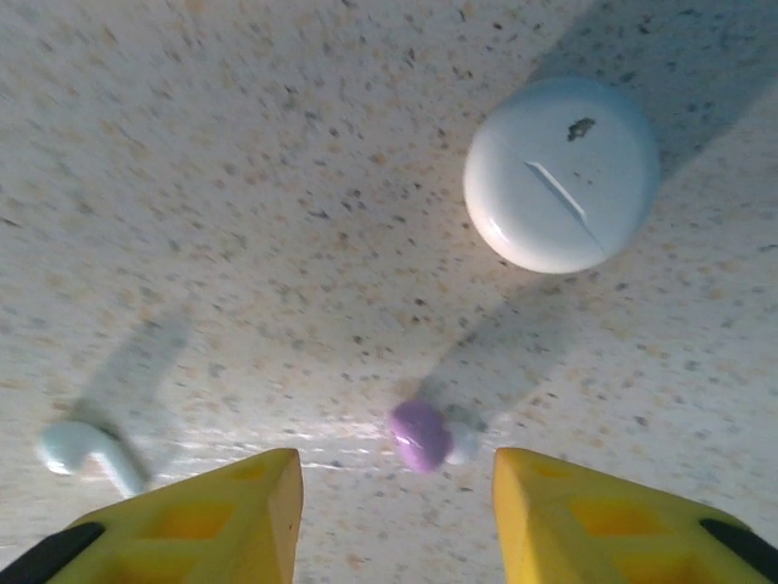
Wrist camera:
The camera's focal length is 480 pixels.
Which way do you tap the tiny purple earbud @ 422,433, right or left in this view, to close the gap between it and the white earbud @ 85,451?

Left.

Suppose I flip the picture like a mirror. Where does the tiny purple earbud @ 422,433 land relative to the white earbud @ 85,451: right or left?

Left.

Suppose the shut pale case @ 562,174 gets flicked horizontally so it crosses the whole picture before leaving. Does it go left or right?

Left.

